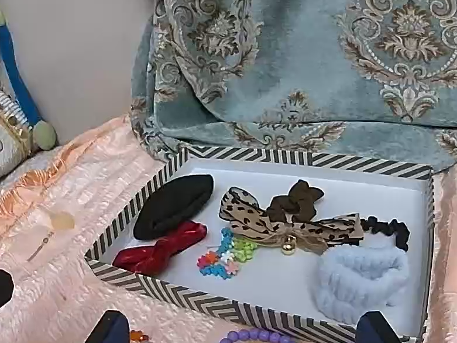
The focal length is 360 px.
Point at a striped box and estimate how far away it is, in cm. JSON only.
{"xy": [323, 332], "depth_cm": 25.5}
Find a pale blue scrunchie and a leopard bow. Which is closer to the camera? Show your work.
Pale blue scrunchie: at (356, 281), depth ≈ 25.7 cm
Leopard bow: at (241, 210), depth ≈ 34.7 cm
Compare the depths: 25.7 < 34.7
Closer to the camera: pale blue scrunchie
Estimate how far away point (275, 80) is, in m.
0.523
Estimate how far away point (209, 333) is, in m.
0.303
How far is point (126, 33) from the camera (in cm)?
61.5
